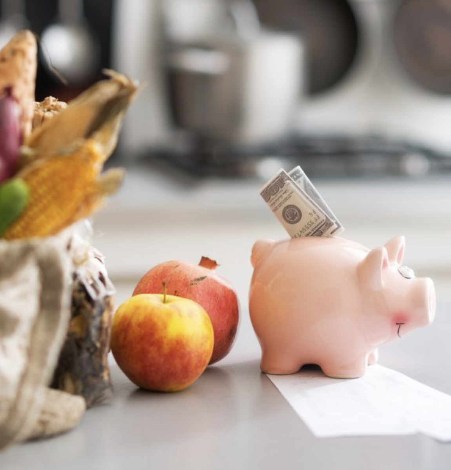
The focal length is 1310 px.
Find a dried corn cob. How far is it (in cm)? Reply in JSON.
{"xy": [86, 118], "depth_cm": 85.3}
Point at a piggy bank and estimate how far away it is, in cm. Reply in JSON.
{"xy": [333, 302], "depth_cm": 96.4}
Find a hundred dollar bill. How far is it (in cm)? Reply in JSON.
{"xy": [295, 208], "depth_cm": 99.2}
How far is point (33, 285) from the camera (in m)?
0.818
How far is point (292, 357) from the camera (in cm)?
98.7
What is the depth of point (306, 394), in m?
0.950
